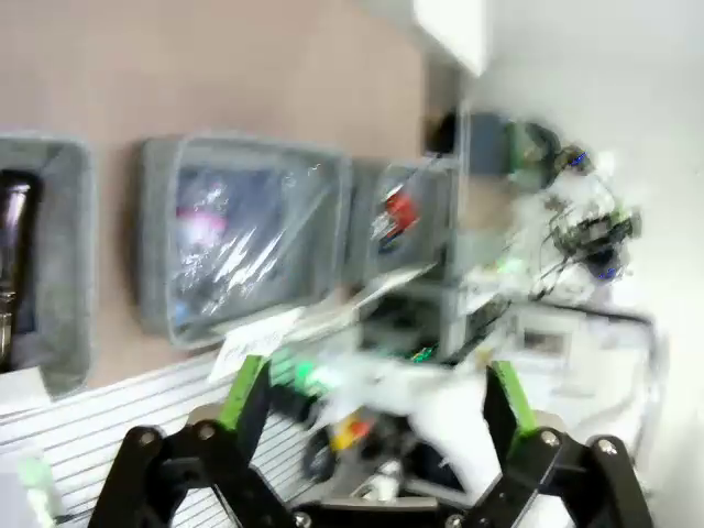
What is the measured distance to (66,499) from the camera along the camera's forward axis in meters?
0.427

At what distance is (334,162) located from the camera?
0.565 metres

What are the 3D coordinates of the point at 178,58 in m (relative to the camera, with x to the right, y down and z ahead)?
(-0.215, -0.262, 0.416)

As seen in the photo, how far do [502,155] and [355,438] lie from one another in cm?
150.6

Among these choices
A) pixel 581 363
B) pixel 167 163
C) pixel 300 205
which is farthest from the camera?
pixel 581 363

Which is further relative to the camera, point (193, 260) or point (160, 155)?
point (193, 260)

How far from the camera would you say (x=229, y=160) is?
48.9cm

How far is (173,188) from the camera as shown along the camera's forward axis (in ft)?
1.136

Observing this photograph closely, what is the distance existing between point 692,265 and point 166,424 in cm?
328.4

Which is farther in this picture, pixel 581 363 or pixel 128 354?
pixel 581 363

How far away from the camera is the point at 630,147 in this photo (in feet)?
7.919

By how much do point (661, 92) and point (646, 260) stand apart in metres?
1.301

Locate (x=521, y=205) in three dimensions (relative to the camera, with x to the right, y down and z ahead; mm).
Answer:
(1259, -479, 2748)

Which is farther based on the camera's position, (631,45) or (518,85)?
(518,85)

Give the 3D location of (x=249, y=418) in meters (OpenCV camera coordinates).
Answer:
(-0.031, 0.045, 0.112)

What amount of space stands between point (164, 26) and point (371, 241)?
46.6cm

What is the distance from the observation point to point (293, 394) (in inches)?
32.55

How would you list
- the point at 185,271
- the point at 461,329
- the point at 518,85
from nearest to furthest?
the point at 185,271 → the point at 461,329 → the point at 518,85

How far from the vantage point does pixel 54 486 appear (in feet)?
1.358

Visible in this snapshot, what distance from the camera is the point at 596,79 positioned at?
8.033ft

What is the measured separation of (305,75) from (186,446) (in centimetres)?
63.1

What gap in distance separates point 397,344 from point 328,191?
1.617 meters

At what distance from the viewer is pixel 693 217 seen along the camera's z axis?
2155 mm
